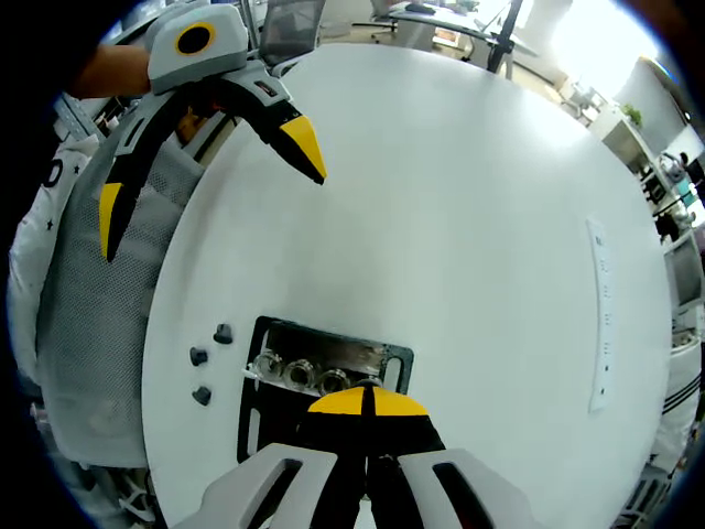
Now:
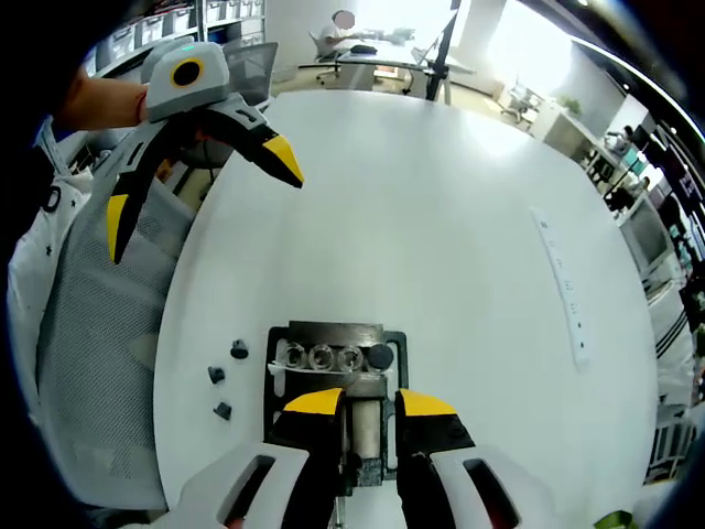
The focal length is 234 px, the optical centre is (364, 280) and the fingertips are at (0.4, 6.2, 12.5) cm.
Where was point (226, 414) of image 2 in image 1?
[205, 399]
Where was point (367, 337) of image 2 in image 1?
[360, 359]
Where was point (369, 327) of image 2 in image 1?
[365, 348]
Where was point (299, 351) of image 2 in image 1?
[275, 361]
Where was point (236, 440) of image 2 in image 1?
[213, 425]
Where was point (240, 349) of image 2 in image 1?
[223, 337]
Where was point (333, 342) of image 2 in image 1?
[317, 359]
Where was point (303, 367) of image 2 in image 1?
[277, 379]
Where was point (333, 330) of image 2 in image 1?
[320, 344]
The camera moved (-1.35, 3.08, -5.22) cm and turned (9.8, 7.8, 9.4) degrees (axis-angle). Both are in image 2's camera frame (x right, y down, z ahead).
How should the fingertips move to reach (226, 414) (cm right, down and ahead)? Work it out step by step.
In image 1: (205, 399)
Lens distortion: too large to triangulate
Estimated depth ≈ 16.9 cm
Right of the camera ≈ -13.2 cm
Down from the camera ≈ 12.8 cm
Offset = (right, down, depth) − fingertips = (-13.2, 12.8, 16.9) − (0.4, 6.2, 12.5) = (-13.6, 6.6, 4.4) cm
Would the fingertips close on that exact spot? no
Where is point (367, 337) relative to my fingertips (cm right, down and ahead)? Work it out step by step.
In image 1: (360, 359)
Lens distortion: small
Without the rotation = (360, 359) rotated by (-9.8, -7.8, -9.4) degrees = (344, 410)
Shift in y = 410 − 337 = 73 px
Pixels from centre = 410 − 280 = 130 px
Depth = (focal length × move down − pixels from centre × move ahead) ÷ shift = (234 × 3.08 − 130 × (-5.22)) ÷ 73 = (720.72 − (-678.6)) ÷ 73 = 1399.32 ÷ 73 = 19.2 cm
Right of the camera = (x − centre x) × depth ÷ focal length = (367 − 364) × 19.2 ÷ 234 = 0.2 cm
Down from the camera = (y − centre y) × depth ÷ focal length = (337 − 280) × 19.2 ÷ 234 = 4.7 cm
Offset = (right, down, depth) − fingertips = (0.2, 4.7, 19.2) − (0.4, 6.2, 12.5) = (-0.2, -1.5, 6.7) cm
Would the fingertips close on that exact spot? no
